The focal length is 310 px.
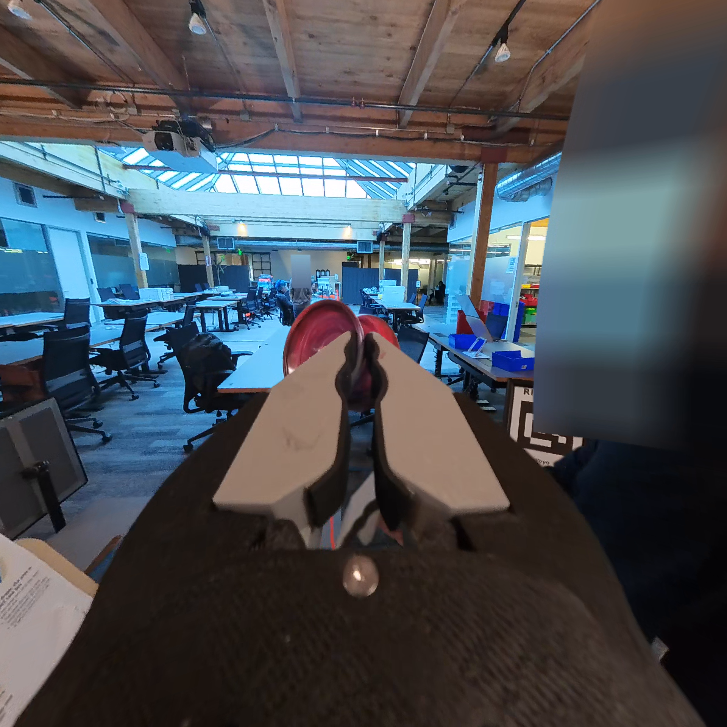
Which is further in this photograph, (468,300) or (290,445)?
(468,300)

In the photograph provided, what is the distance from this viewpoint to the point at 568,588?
0.052 metres

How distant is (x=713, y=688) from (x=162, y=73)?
4572mm

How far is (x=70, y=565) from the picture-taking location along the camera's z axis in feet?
1.874

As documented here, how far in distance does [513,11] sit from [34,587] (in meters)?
4.103

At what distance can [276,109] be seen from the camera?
3.653 meters

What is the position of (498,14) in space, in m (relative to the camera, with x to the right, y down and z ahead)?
(1.091, -2.825, 2.472)

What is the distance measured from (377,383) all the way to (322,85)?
461.3cm

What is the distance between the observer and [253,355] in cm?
275.8

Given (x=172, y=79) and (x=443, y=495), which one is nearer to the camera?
(x=443, y=495)

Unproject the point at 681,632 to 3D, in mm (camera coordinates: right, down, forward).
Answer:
(253, 213, 242)

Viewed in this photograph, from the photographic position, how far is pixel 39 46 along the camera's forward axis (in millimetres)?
2918

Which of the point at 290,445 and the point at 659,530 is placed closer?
the point at 290,445

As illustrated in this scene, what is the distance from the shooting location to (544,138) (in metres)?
3.974

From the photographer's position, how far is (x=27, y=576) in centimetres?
50.8

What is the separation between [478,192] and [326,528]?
4.738 metres

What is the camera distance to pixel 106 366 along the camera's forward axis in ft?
11.305

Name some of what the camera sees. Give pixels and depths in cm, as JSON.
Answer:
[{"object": "monitor", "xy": [35, 460], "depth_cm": 83.9}, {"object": "red yoyo", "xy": [315, 337], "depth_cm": 15.7}]
